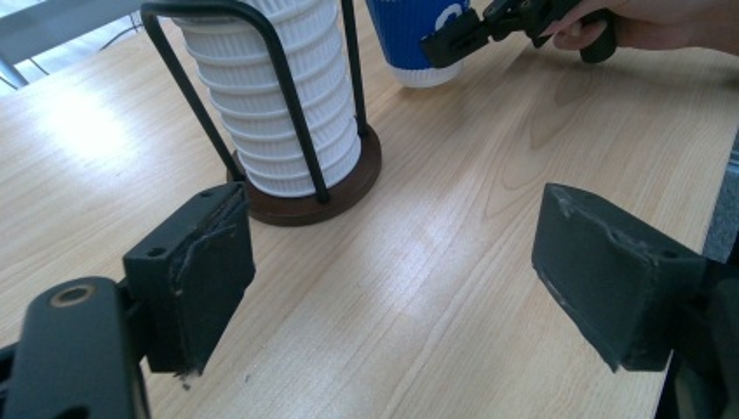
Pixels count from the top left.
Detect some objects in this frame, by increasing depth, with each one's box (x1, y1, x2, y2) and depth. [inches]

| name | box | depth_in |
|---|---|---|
| white paper cup | [174, 0, 338, 58] | 6.4 |
| white paper cup | [195, 28, 342, 87] | 6.8 |
| white paper cup | [185, 21, 338, 65] | 7.0 |
| white paper cup | [199, 52, 347, 113] | 7.4 |
| white paper cup | [209, 82, 350, 117] | 7.4 |
| white paper cup | [214, 80, 352, 136] | 7.6 |
| white paper cup | [227, 106, 356, 159] | 8.1 |
| white paper cup | [237, 119, 357, 176] | 8.6 |
| white paper cup | [246, 136, 361, 197] | 8.9 |
| black metal cup holder | [141, 0, 382, 225] | 9.1 |
| blue paper cup | [366, 0, 469, 87] | 9.7 |

